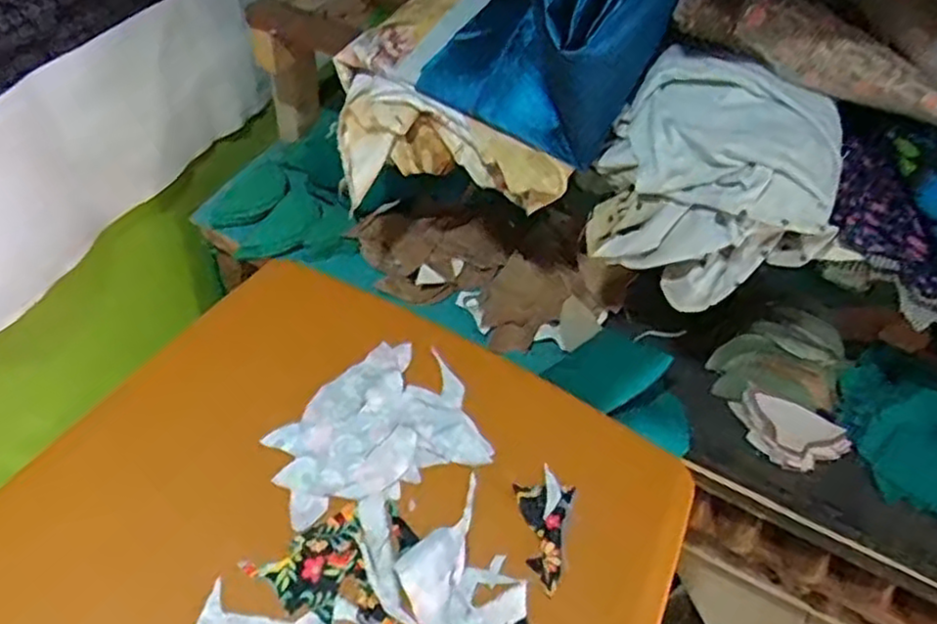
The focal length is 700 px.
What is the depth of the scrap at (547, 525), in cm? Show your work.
Edges: (531, 485), (552, 595)
Actual size ≈ 9.0 cm
Apparent size = sqrt((552 - 531)^2 + (595 - 485)^2) = 112 px
Distance = focal length * actual size / apparent size = 700 * 9.0 / 112 = 56.2 cm
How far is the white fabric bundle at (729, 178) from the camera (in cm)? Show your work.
Edges: (681, 46), (681, 312)
Actual size ≈ 23.3 cm
Apparent size = 312 - 46 = 266 px
Distance = focal length * actual size / apparent size = 700 * 23.3 / 266 = 61.3 cm
